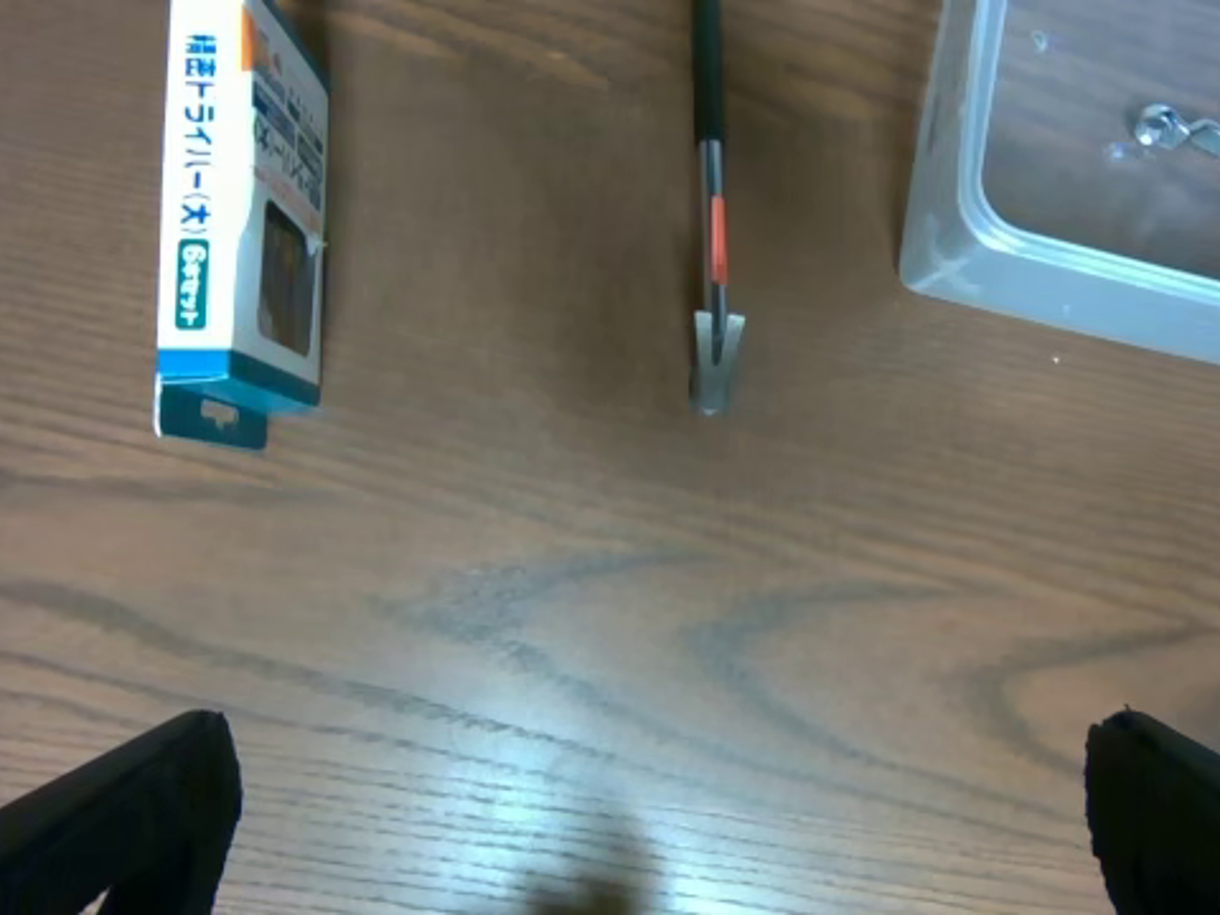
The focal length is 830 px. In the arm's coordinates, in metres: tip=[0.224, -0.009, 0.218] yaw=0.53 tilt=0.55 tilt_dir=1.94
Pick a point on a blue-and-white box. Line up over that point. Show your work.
Blue-and-white box: at (245, 113)
Going straight down, the gripper lands at: (634, 596)
Offset right in the picture ≈ -0.122 m
Offset up in the picture ≈ 0.152 m
Picture right, in the arm's axes = (cos(yaw), sin(yaw)) = (cos(0.53), sin(0.53)) = (0.863, 0.506)
Picture up, in the arm's axes = (-sin(yaw), cos(yaw)) = (-0.506, 0.863)
Move = offset right × picture right + offset up × picture up = -0.122 × (0.863, 0.506) + 0.152 × (-0.506, 0.863) = (-0.182, 0.069) m
Goal = tip + move = (0.224, -0.009) + (-0.182, 0.069) = (0.042, 0.060) m
Length of the move = √((-0.182)² + 0.069²) = 0.195 m
Lined up to begin with (within 0.02 m)? 0.195 ≥ 0.02, so no
